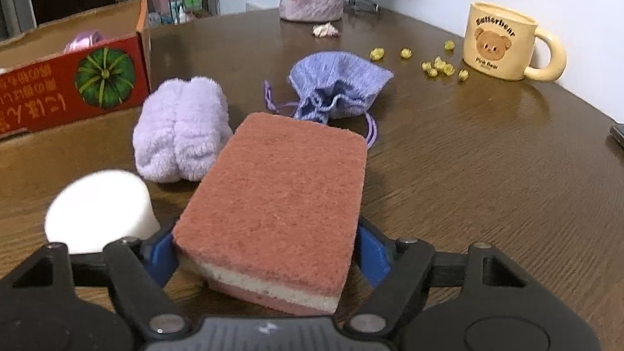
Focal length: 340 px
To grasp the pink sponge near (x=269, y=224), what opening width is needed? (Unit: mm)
62

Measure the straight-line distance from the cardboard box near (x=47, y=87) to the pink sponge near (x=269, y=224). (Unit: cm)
25.8

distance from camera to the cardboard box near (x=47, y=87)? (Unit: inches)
10.2

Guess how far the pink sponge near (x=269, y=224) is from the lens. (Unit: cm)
11.8

